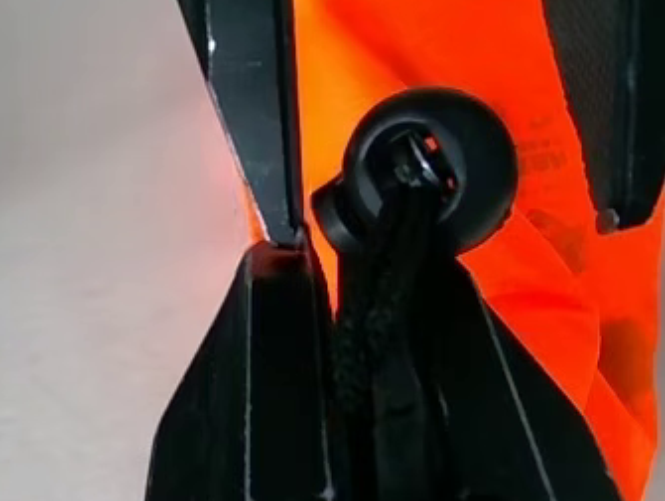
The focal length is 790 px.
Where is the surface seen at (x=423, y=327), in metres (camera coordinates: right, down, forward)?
(0.008, 0.007, 0.074)

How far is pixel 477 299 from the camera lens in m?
0.079

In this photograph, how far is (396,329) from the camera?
7.3 centimetres

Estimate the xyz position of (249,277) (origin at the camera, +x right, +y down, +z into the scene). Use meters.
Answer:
(-0.009, 0.003, 0.080)

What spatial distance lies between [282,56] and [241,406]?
0.040 metres

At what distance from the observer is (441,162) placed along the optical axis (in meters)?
0.083

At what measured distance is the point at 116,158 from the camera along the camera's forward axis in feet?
0.774

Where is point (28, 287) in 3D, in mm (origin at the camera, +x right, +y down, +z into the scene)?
(-92, 11, 230)

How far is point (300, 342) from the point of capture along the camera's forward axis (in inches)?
2.77

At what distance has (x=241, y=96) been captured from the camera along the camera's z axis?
3.34 inches

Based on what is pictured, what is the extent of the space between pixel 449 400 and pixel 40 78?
208mm

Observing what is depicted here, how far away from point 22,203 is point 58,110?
31 mm

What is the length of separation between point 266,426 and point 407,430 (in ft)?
0.040

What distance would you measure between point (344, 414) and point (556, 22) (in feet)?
0.209

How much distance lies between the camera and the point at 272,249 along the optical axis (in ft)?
0.277

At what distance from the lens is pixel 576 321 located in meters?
0.177

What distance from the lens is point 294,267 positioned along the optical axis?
81mm
